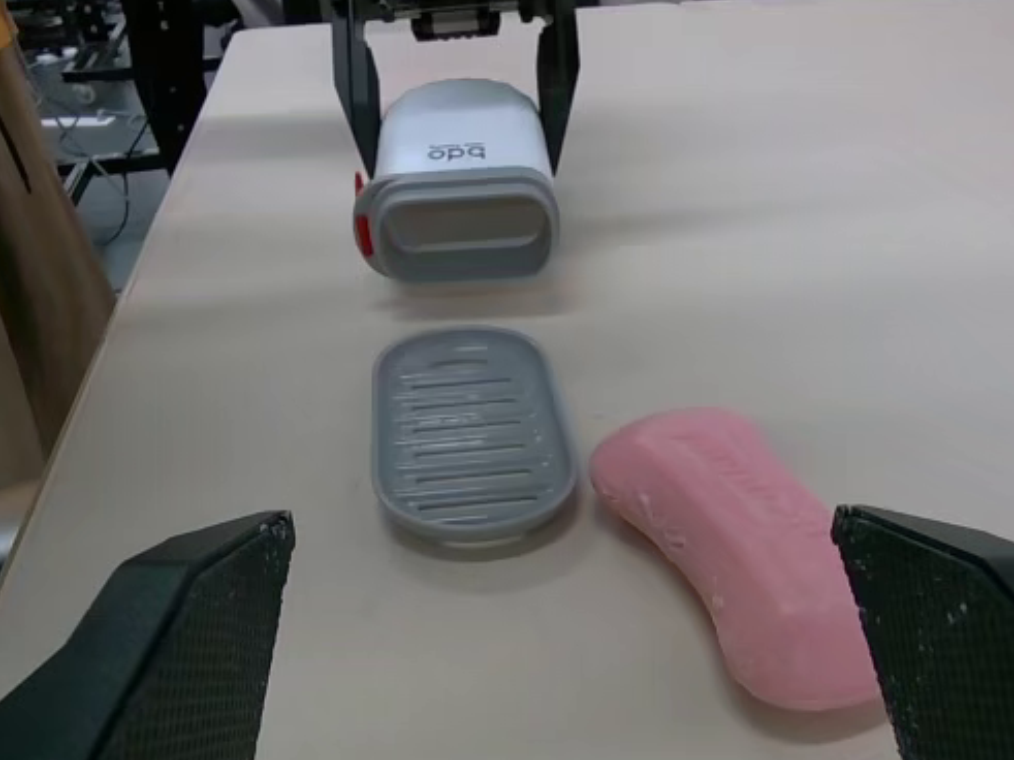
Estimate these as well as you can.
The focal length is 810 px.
1. So how long's the lid at (480, 224)?
Options: 0.07 m | 0.46 m | 0.13 m | 0.25 m
0.07 m
2. width check, the lid at (480, 224) vs 0.072 m: is it wider
Options: No | Yes
No
3. What's the camera depth reading for the lid at (480, 224)?
Options: 0.50 m | 1.60 m | 0.28 m | 0.90 m
0.28 m
4. depth of the pink soap bar at (690, 476)
Options: 0.18 m | 0.08 m
0.18 m
